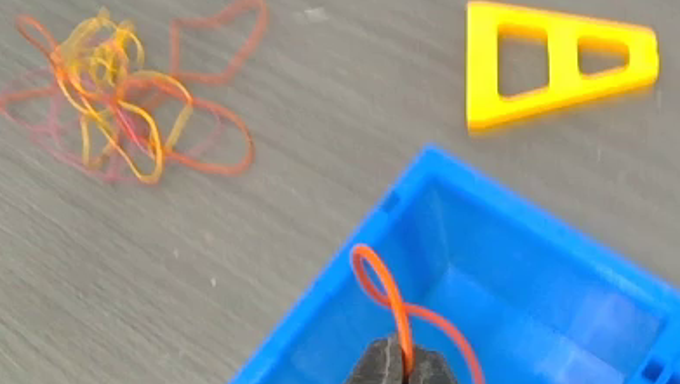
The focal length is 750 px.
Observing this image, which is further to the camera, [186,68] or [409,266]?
[186,68]

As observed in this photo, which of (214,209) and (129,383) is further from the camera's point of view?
(214,209)

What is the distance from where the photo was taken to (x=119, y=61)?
1.942ft

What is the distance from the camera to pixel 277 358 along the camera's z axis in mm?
336

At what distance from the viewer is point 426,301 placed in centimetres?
44.7

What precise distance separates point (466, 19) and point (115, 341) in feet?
1.058

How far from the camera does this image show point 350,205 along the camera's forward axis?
49.2 centimetres

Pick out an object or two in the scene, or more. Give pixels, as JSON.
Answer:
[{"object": "single red cable", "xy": [383, 301]}]

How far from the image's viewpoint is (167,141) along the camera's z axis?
54.7 centimetres

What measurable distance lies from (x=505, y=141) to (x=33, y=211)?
325 mm

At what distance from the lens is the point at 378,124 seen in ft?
1.700

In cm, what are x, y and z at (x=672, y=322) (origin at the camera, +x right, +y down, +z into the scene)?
(14.2, 5.5, 30.3)

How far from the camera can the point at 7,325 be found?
0.504 meters

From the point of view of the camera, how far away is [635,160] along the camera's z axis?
465mm

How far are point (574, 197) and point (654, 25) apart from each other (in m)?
0.144

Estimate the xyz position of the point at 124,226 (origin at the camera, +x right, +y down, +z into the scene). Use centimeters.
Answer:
(-14.2, 2.5, 52.1)

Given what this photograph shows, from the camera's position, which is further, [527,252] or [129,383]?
[129,383]

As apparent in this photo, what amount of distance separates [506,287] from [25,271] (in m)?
0.321
